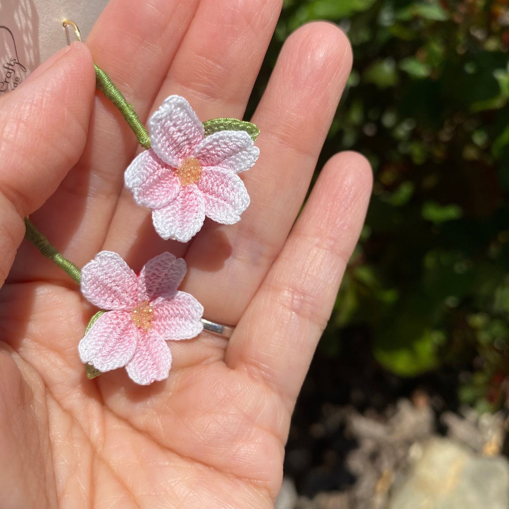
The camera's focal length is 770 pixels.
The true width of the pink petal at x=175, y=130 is 1.2 cm.
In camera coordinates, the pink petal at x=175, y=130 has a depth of 16.6 cm.
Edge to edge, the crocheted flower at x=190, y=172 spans 3.0 cm.
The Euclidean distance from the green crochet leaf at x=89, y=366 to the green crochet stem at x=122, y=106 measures 5.8 cm.
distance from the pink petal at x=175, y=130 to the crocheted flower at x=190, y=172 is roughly 1.2 cm
